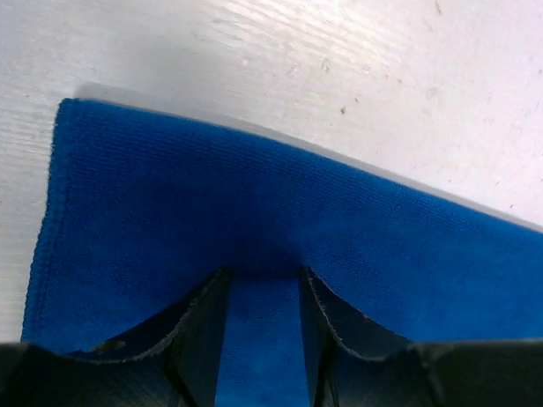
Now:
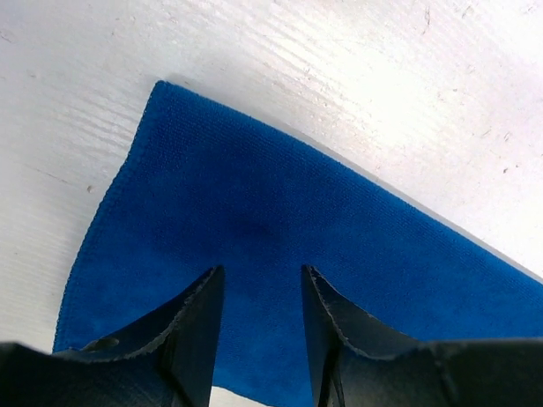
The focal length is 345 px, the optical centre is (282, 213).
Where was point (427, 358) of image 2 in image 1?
on the gripper
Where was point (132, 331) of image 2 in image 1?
on the gripper
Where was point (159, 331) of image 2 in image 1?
on the gripper
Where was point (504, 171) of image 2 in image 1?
[344, 114]
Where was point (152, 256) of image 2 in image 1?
moved
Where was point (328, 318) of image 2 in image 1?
on the gripper
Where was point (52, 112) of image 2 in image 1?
out of view
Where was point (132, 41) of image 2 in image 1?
out of view
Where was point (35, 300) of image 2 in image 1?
out of view
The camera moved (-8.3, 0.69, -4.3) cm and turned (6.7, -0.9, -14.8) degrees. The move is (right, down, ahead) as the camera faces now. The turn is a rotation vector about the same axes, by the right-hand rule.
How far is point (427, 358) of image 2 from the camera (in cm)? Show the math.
In image 1: it moves with the camera, so can't triangulate
Estimated depth ≈ 3.4 cm
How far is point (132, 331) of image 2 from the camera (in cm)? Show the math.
In image 1: it moves with the camera, so can't triangulate
Estimated depth ≈ 8.1 cm
